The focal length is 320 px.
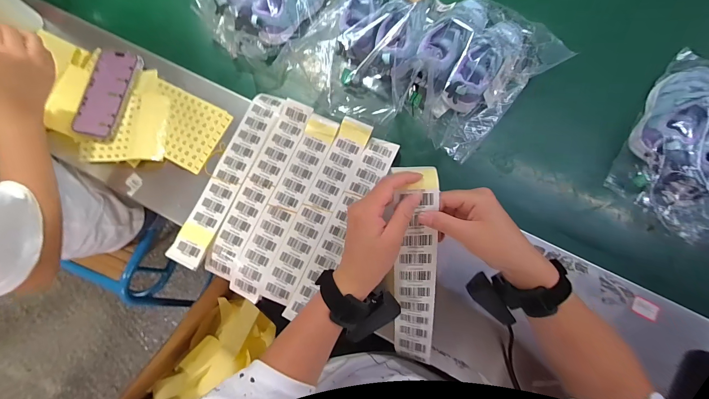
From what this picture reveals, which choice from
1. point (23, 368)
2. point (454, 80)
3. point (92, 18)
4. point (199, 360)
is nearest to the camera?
point (454, 80)

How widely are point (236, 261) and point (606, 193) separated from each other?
1.958ft

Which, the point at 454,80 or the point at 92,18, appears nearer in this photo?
the point at 454,80

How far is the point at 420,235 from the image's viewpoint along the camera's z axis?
1.221 feet

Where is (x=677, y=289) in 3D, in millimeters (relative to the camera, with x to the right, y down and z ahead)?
(476, 132, 468)

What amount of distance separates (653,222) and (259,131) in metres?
0.59

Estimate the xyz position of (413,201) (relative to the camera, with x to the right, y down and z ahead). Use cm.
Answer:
(6.4, 0.2, 35.0)

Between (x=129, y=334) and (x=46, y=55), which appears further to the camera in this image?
(x=129, y=334)

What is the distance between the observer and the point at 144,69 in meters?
0.56

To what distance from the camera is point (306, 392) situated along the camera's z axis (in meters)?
0.35

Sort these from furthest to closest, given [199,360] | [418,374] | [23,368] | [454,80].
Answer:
1. [23,368]
2. [199,360]
3. [454,80]
4. [418,374]

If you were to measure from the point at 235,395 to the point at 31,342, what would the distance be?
1304 mm

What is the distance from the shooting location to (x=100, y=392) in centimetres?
108.3

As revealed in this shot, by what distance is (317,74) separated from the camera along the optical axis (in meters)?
0.57

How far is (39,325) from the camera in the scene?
3.667ft

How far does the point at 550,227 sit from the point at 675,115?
22.4 cm

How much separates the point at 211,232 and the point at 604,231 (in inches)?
24.05

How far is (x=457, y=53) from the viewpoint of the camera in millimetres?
512

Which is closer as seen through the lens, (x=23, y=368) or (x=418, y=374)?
(x=418, y=374)

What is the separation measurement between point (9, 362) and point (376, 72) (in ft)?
5.09

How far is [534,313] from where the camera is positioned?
0.35 metres

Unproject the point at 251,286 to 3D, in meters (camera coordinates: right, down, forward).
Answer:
(-0.159, 0.135, 0.493)

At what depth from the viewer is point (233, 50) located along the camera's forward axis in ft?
1.87
